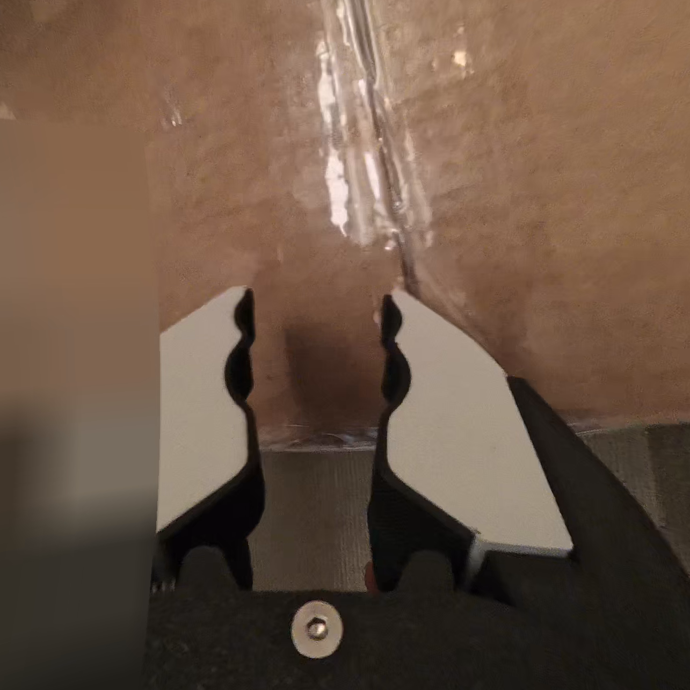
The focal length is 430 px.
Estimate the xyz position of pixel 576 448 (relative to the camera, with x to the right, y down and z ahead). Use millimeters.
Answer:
(41, 18, 79)

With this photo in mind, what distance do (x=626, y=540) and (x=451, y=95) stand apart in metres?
0.13

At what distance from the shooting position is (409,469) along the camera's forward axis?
7.3cm

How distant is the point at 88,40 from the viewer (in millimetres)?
179

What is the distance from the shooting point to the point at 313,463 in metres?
0.58

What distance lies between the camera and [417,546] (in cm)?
7.2

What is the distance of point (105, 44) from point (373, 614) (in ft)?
0.75

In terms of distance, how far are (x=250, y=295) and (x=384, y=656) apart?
0.09 meters

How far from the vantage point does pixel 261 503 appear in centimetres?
7.8

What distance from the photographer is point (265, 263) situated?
0.521ft

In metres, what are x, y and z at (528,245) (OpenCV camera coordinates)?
(0.055, -0.030, 0.131)

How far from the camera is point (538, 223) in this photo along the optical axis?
0.13 metres

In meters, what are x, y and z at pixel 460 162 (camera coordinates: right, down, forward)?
(0.036, -0.057, 0.135)

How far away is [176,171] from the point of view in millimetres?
168

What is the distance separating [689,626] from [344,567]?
0.57m

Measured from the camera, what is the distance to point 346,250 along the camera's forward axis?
14.9 centimetres

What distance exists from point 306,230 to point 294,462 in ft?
1.58
